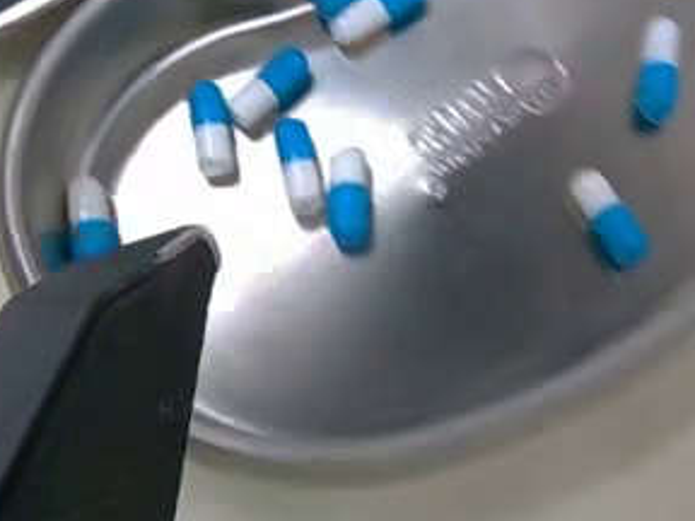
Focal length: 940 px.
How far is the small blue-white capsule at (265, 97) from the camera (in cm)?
18.8
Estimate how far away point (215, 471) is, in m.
0.17
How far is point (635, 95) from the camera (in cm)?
19.2
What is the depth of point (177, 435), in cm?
8.9
